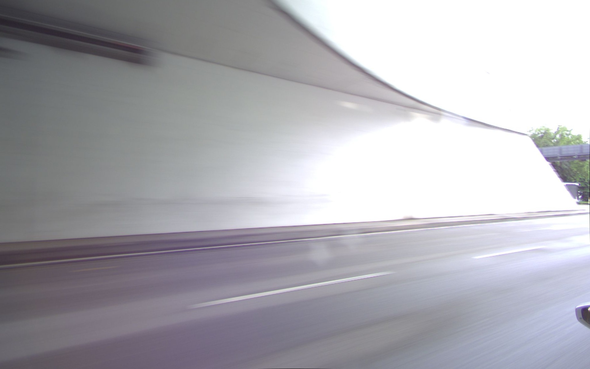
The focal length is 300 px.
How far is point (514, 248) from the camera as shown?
7.13 metres

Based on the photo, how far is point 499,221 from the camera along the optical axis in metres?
12.2

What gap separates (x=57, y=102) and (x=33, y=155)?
1.28 meters

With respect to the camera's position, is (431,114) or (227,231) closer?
(227,231)

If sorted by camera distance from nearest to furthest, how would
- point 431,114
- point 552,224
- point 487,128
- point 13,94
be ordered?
point 13,94 < point 552,224 < point 431,114 < point 487,128

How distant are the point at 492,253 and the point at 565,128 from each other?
215ft

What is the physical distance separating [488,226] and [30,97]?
14.1 metres

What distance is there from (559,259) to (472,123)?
38.9ft

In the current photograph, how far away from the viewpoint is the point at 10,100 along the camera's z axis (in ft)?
21.6

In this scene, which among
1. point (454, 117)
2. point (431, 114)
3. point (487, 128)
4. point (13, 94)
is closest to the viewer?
point (13, 94)

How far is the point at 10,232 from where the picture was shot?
6.53 meters

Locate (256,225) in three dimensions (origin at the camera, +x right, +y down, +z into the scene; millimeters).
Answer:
(-1142, 1046, 8420)

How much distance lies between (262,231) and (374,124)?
270 inches

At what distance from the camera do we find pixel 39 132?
6.87 metres

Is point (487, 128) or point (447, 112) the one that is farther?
point (487, 128)

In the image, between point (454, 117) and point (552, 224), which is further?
point (454, 117)

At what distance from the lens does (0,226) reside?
6.54m

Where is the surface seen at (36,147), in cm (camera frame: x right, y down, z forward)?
(-590, -86, 685)

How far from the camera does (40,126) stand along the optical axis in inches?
271

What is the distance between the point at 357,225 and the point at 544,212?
14726 millimetres

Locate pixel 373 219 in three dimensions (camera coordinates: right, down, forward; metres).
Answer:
(2.66, 1.10, 10.60)

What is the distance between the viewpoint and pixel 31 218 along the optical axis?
681 cm

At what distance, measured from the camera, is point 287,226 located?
28.9ft
